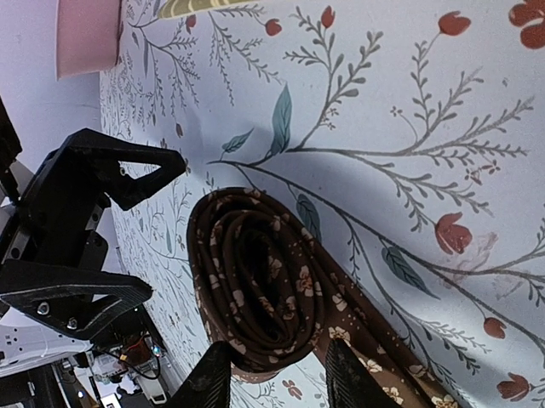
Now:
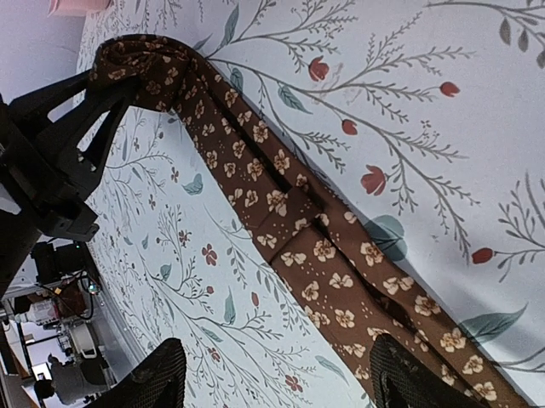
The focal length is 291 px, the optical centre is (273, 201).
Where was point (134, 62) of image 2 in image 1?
moved
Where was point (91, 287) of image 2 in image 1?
[155, 349]
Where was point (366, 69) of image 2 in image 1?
[535, 251]
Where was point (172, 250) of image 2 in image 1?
hidden
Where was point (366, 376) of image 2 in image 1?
out of view
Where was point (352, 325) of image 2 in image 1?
out of view
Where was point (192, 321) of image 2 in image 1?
out of view
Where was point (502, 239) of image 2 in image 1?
out of view
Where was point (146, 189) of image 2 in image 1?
hidden
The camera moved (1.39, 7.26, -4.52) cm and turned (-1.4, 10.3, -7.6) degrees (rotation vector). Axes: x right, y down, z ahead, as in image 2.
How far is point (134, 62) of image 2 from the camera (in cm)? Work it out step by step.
In image 1: it moved, so can't triangulate
Depth ~ 14.6 cm
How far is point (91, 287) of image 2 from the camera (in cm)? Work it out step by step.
In image 1: (155, 349)
Lens distortion: too large to triangulate
Depth ~ 50.2 cm
